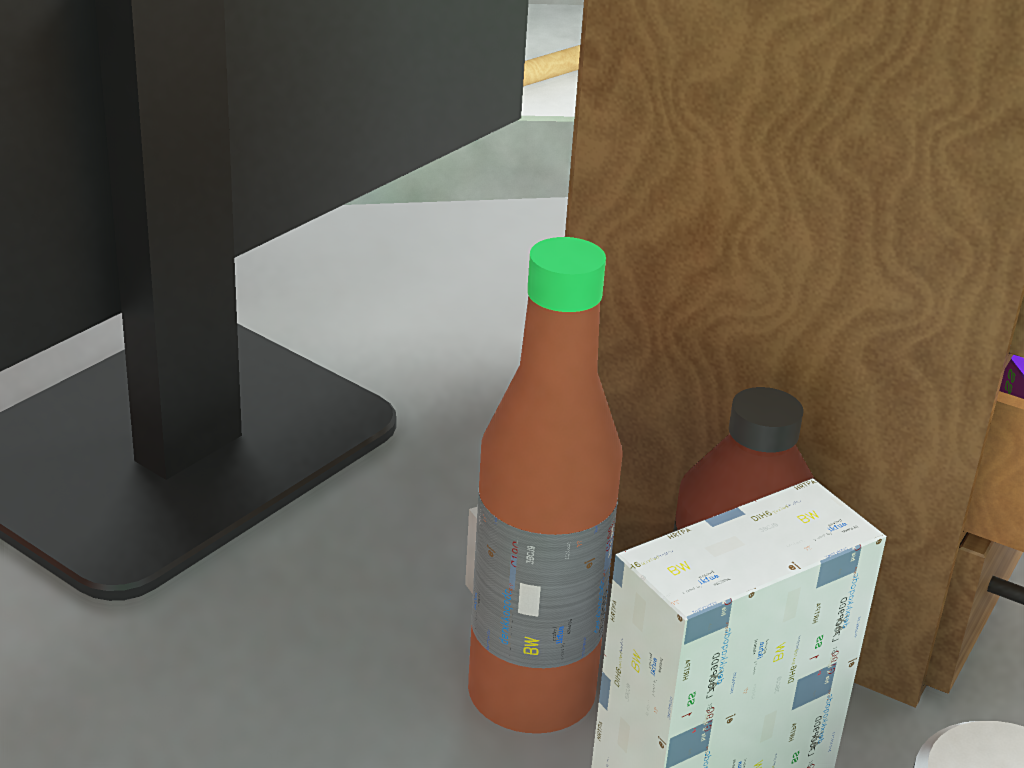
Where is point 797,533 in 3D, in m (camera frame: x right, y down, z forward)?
(0.102, 0.053, 0.602)

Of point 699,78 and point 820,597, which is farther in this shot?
point 699,78

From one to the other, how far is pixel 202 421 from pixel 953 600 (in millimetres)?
395

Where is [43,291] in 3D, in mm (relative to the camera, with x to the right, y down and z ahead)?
(-224, -44, 808)

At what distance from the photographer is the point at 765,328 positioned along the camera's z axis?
2.423ft

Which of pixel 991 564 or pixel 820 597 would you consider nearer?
pixel 820 597

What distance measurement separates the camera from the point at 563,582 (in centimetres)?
71.8

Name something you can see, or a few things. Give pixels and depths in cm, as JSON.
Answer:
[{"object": "bottle", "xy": [547, 507], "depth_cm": 69.5}]

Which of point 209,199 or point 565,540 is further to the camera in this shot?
point 209,199

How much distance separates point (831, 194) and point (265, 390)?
395mm

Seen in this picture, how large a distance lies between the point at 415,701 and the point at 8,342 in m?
0.257

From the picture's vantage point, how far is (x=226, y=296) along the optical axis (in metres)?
0.874

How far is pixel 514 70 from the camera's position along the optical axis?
1.051 metres

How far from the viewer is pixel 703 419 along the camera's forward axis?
779 mm

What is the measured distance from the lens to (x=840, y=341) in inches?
28.43

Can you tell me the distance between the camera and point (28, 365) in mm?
993

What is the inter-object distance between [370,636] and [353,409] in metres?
0.179

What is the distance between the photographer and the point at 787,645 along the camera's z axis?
0.605 m
